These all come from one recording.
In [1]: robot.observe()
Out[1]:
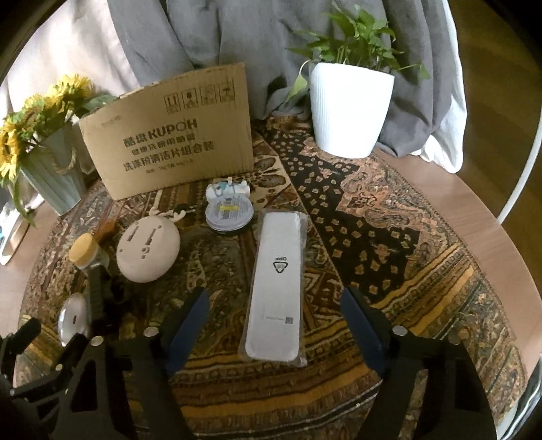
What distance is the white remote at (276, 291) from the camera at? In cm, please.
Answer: 15.1 cm
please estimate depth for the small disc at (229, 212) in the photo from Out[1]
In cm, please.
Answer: 20.2 cm
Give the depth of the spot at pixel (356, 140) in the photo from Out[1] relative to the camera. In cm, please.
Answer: 28.3 cm
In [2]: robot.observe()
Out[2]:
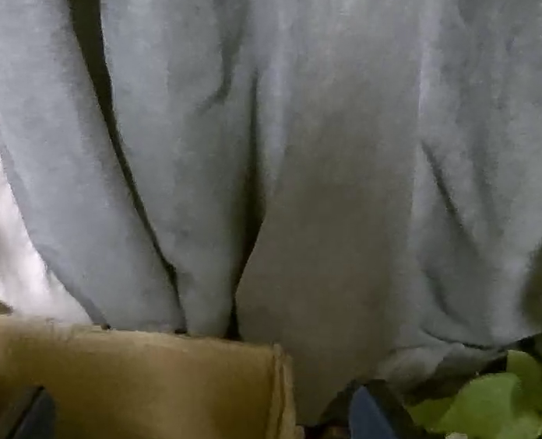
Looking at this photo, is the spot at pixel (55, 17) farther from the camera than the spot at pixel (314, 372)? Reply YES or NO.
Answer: NO
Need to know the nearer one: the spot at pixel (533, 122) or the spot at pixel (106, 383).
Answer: the spot at pixel (533, 122)
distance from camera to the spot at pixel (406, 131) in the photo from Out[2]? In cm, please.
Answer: 24.2 cm
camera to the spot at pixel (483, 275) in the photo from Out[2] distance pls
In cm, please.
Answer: 33.5 cm
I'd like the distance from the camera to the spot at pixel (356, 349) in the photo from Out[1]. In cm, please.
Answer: 12.5 cm
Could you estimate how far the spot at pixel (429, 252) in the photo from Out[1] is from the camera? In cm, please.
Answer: 17.6 cm
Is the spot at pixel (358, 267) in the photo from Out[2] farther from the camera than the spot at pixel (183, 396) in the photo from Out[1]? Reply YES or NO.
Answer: YES
